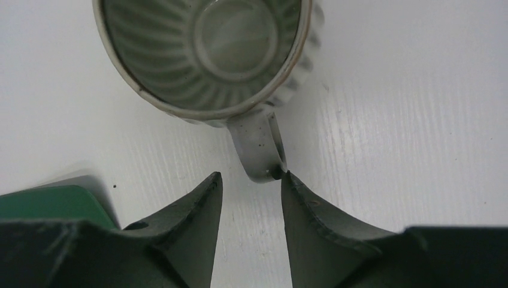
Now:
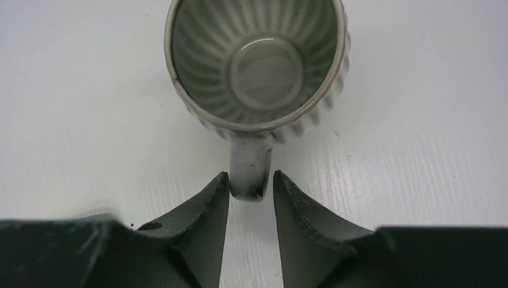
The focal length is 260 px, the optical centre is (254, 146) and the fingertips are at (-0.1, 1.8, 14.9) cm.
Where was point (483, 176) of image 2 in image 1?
[481, 132]
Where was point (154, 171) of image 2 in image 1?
[132, 131]
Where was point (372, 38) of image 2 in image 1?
out of view
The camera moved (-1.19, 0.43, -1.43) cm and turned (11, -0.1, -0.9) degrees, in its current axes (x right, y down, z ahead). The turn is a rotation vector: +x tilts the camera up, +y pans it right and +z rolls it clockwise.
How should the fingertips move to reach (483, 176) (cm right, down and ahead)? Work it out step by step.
Match in image 1: (481, 132)
Lens distortion: small
Without the rotation = (481, 132) rotated by (-11, 0.1, 0.9) degrees = (484, 186)
Shift in y = 186 - 176 = 10 px
Pixels from centre = 186 - 146 = 40 px
Depth = (focal length * move down - pixels from centre * move ahead) / shift = (260 * 0.43 - 40 * (-1.43)) / 10 = (111.8 - (-57.2)) / 10 = 169 / 10 = 16.9 cm
Right of the camera ~ 15.1 cm
Down from the camera ~ 2.0 cm
Offset = (right, down, depth) - fingertips = (15.1, 2.0, 16.9) - (-0.1, 1.8, 14.9) = (15.2, 0.2, 2.0) cm
If I closed now, would that point be between the fingertips? no
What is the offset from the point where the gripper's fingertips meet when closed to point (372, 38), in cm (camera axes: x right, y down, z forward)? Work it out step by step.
Match in image 1: out of view, so can't triangulate
Estimated depth ~ 18.2 cm
Right of the camera = (x - centre x) * depth / focal length = (372 - 254) * 18.2 / 260 = 8.3 cm
Down from the camera = (y - centre y) * depth / focal length = (38 - 146) * 18.2 / 260 = -7.6 cm
Offset = (right, down, depth) - fingertips = (8.3, -7.6, 18.2) - (-0.1, 1.8, 14.9) = (8.4, -9.4, 3.3) cm
If I closed now, would that point be between the fingertips? no
